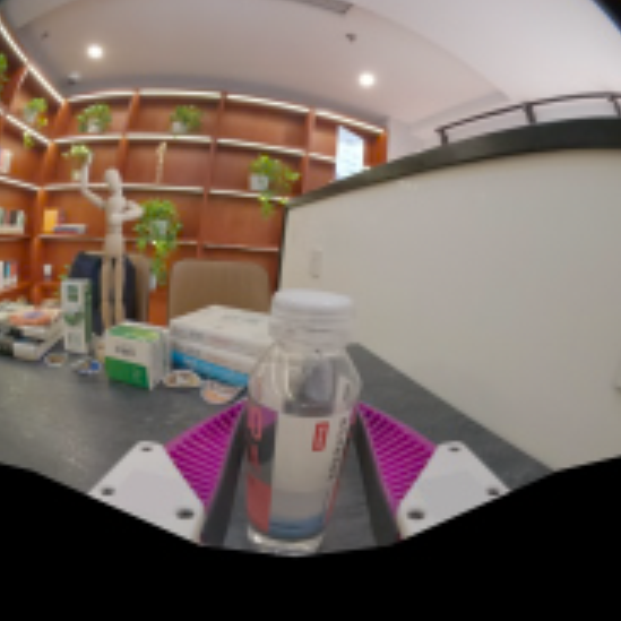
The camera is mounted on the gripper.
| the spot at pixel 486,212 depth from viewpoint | 371 millimetres |
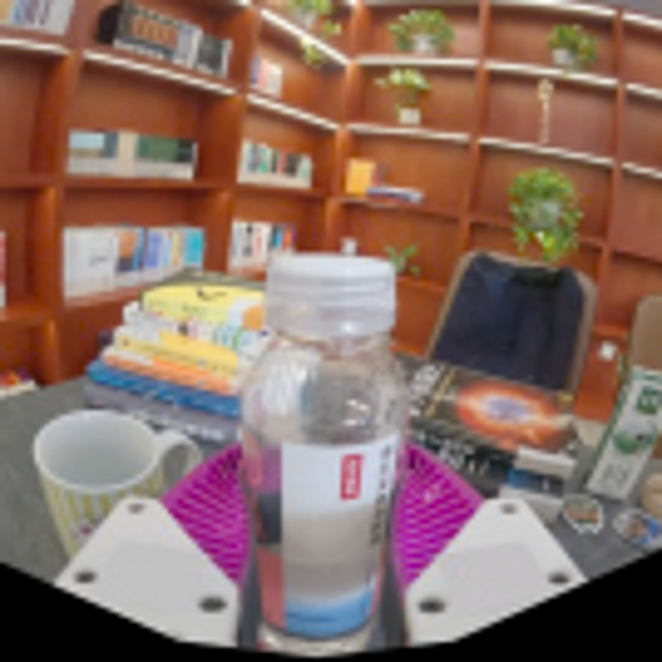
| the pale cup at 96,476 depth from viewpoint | 248 millimetres |
